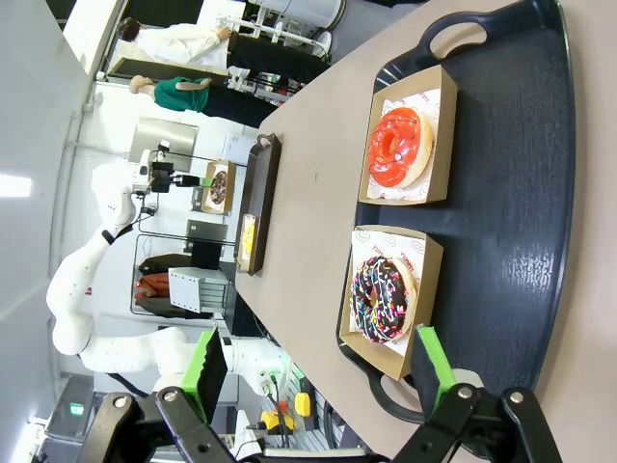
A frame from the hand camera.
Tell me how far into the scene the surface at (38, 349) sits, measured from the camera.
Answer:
~2.992 m
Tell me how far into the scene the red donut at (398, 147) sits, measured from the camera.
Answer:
~0.373 m
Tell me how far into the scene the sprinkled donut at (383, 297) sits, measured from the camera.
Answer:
~0.351 m
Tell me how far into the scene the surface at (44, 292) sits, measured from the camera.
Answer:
~3.277 m
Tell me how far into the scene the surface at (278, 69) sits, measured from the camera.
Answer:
~2.583 m
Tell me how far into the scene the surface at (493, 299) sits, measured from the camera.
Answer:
~0.266 m
